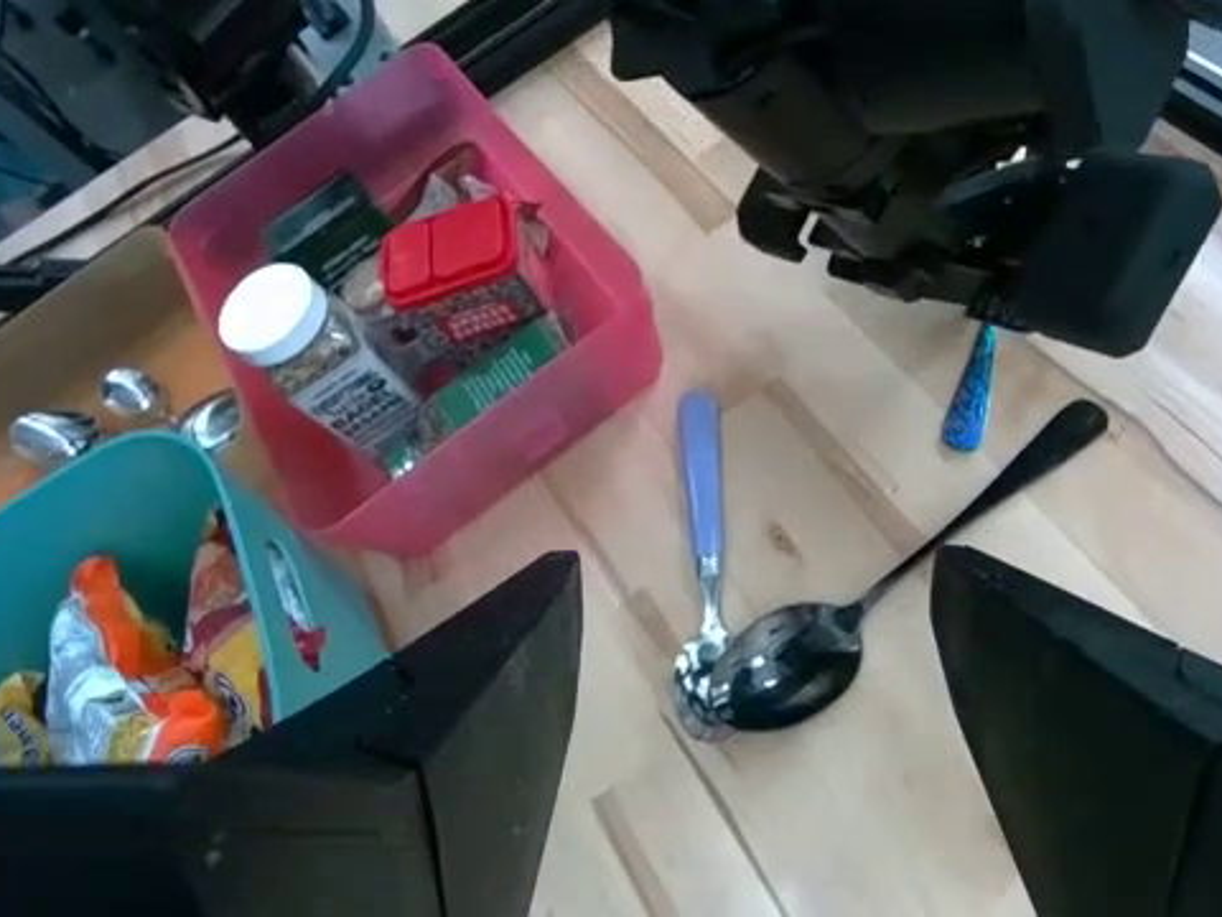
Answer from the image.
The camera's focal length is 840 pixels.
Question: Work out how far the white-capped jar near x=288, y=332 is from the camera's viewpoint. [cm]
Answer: 34.9cm

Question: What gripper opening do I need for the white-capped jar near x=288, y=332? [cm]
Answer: 4.4cm

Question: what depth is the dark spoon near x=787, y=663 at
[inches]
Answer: 12.8in

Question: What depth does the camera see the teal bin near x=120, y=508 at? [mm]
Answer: 347mm

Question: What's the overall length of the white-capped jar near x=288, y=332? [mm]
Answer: 99mm

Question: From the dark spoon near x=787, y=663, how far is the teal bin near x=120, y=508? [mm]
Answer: 285mm

